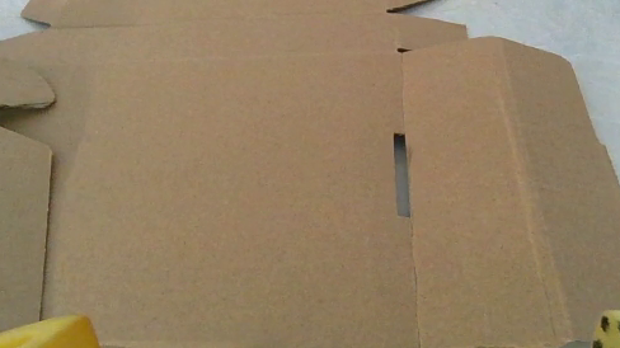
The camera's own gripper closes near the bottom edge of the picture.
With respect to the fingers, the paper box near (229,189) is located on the left.
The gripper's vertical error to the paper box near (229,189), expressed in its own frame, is 0.026 metres down.
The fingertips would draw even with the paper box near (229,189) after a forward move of 0.098 metres.
